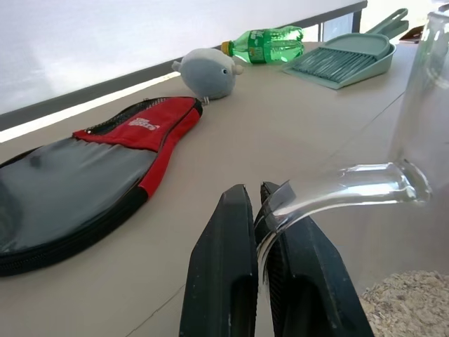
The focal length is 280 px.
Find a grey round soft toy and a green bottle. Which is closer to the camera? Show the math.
Grey round soft toy: at (207, 72), depth ~ 39.5 cm
Green bottle: at (266, 43), depth ~ 52.9 cm
Compare the depths: 39.5 < 52.9
Closer to the camera: grey round soft toy
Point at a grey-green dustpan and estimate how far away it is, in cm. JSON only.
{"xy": [344, 57], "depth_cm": 44.2}
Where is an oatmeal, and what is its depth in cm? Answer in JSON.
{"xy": [410, 302], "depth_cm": 12.6}
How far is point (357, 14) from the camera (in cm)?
135.6
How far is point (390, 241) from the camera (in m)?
0.159
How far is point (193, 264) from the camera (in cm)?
6.4
